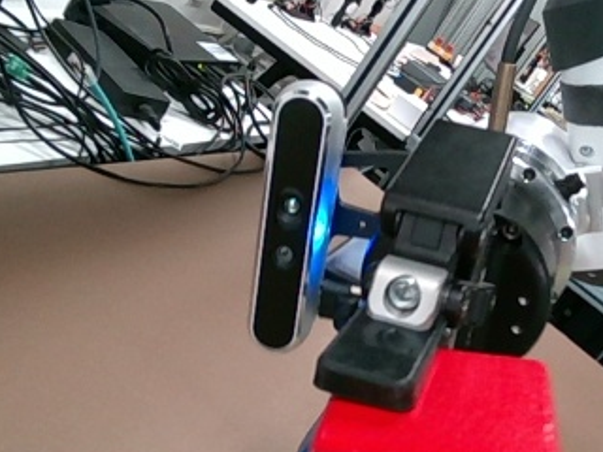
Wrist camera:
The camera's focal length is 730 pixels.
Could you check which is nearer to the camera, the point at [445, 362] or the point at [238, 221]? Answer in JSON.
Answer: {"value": "point at [445, 362]"}
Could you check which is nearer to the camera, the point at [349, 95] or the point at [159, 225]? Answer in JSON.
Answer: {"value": "point at [159, 225]"}
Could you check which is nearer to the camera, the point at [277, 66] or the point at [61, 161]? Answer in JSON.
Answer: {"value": "point at [61, 161]"}
